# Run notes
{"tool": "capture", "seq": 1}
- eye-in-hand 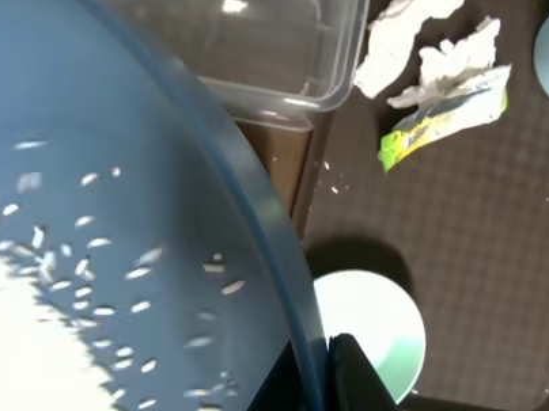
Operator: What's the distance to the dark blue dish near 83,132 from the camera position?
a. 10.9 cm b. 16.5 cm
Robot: a
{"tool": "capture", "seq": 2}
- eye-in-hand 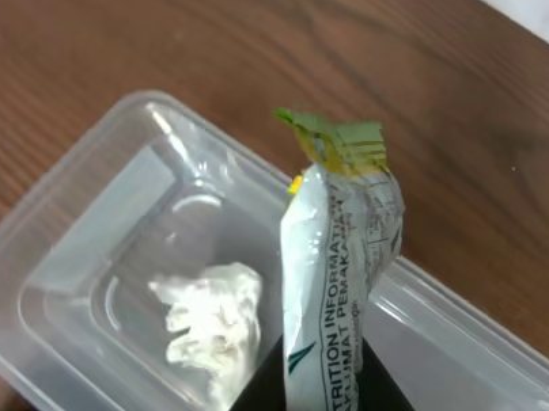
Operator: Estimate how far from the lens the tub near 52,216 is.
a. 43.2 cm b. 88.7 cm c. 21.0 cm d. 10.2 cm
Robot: c
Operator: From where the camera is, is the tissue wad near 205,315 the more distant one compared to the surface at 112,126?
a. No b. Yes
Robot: b
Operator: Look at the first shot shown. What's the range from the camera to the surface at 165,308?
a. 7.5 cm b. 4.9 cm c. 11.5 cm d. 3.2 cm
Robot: c
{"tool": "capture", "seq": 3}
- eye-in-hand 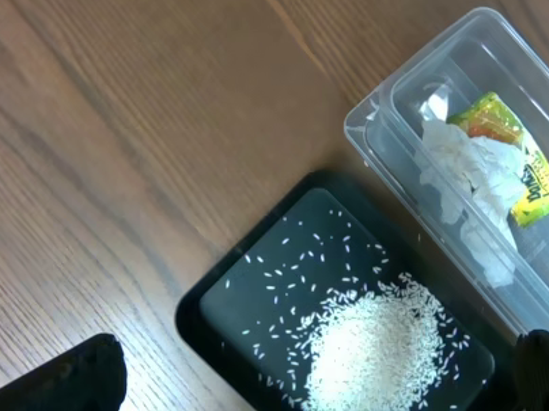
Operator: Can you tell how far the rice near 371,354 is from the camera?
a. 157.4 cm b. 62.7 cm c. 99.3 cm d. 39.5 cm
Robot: d
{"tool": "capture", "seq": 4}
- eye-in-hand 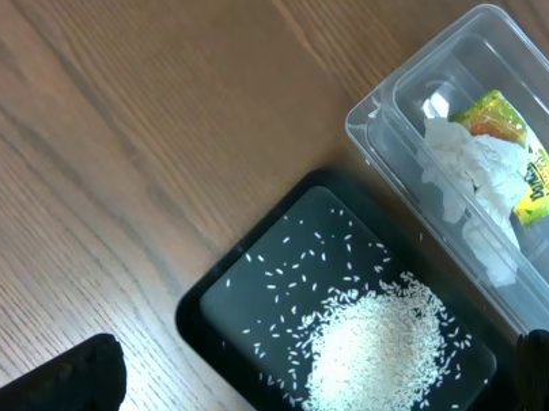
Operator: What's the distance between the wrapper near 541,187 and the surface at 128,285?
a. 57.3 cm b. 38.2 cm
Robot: b
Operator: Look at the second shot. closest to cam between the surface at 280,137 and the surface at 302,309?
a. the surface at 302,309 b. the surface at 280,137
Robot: a
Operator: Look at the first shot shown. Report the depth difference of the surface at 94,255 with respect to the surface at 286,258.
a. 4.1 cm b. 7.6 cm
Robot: a
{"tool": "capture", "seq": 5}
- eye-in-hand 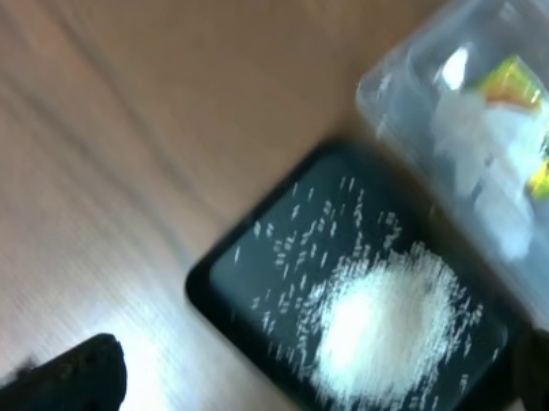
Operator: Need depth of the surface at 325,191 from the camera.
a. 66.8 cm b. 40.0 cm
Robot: b
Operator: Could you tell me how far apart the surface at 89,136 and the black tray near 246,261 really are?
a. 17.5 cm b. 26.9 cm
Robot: a
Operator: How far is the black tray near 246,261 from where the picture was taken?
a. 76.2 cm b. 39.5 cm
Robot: b
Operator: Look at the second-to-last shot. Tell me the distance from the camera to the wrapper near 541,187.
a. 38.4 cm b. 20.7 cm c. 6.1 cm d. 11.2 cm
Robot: a
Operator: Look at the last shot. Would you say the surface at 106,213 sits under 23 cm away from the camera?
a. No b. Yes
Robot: a
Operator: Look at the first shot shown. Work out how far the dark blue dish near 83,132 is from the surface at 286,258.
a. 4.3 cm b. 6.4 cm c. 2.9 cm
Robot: b
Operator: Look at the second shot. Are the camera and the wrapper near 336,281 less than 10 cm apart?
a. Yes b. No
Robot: a
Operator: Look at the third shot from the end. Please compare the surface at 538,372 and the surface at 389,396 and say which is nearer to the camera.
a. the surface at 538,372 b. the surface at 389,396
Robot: a
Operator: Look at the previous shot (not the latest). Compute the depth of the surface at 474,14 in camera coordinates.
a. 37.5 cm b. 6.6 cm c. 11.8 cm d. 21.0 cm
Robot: a
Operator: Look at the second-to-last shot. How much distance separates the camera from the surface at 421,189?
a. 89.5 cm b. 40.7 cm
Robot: b
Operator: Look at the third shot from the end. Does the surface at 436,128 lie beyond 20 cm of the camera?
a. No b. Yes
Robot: b
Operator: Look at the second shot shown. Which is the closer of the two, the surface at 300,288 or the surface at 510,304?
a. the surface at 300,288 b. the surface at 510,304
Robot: a
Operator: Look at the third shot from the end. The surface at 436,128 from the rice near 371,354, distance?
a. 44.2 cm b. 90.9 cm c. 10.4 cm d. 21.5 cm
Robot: d
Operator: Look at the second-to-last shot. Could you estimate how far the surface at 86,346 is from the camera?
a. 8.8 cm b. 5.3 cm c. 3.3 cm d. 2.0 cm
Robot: a
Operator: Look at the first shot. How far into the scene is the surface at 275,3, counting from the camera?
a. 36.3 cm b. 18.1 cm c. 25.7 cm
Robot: a
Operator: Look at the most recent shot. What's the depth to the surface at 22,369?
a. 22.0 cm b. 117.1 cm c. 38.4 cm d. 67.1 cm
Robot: c
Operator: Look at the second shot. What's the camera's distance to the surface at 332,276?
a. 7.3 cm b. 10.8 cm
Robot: a
